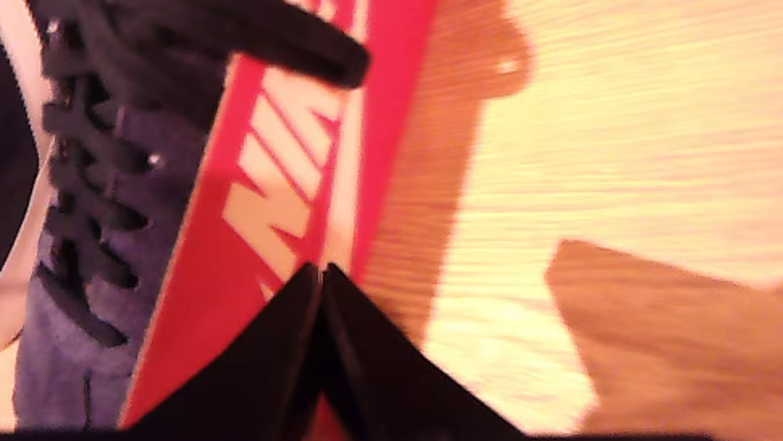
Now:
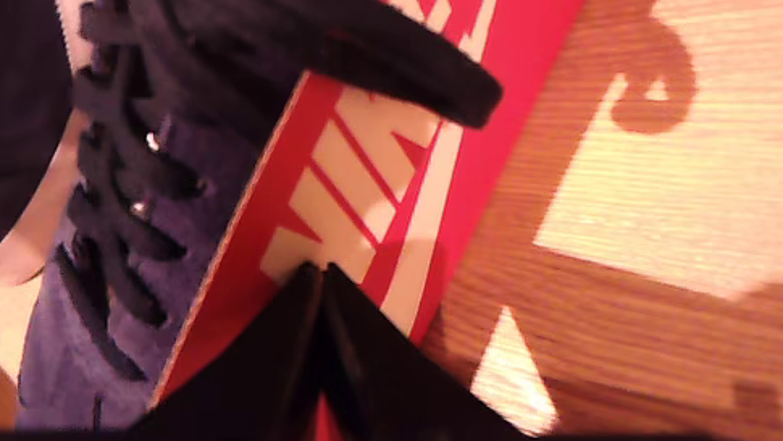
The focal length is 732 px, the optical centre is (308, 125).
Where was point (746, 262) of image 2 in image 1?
[531, 173]
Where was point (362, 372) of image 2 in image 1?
on the gripper
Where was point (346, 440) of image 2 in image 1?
on the gripper
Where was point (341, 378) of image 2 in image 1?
on the gripper
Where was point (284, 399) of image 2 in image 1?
on the gripper
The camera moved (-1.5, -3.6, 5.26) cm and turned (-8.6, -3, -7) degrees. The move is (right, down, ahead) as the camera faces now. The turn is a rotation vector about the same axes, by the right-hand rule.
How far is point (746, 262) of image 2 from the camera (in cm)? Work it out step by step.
In image 1: (531, 173)
Lens distortion: small
Corrected for the turn = (531, 173) rotated by (8.6, 3, 7) degrees = (572, 93)
Shift in x = 572 - 746 = -174 px
Pixels from centre = 572 - 308 = 264 px
Depth = (focal length * move right - pixels from centre * move ahead) / shift = (732 * (-1.5) - 264 * 5.26) / (-174) = (-1098 - 1388.64) / (-174) = -2486.64 / (-174) = 14.3 cm
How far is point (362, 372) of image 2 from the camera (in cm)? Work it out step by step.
In image 1: it moves with the camera, so can't triangulate
Depth: about 9.1 cm
